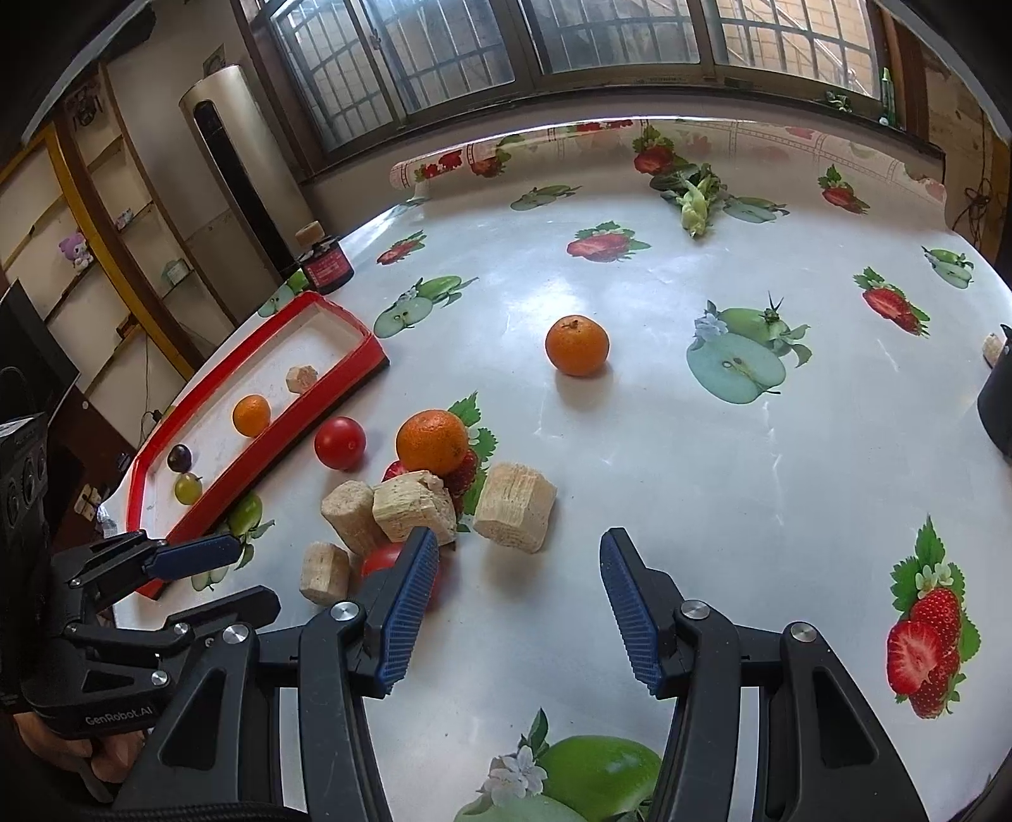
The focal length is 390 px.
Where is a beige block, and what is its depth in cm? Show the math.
Pixel: (518, 497)
Opposite edges: (503, 544), (526, 466)
Size in the image = sqrt((526 - 503)^2 + (544 - 466)^2) = 81 px
Actual size: about 3.4 cm
Depth = focal length * actual size / size in the image = 390 * 3.4 / 81 = 16.4 cm
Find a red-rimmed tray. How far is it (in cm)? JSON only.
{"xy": [314, 332], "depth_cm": 35.7}
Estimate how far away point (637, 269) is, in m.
0.28
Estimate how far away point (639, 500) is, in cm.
16.4
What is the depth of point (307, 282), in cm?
45.7
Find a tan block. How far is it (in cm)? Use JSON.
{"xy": [324, 563], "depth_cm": 15.9}
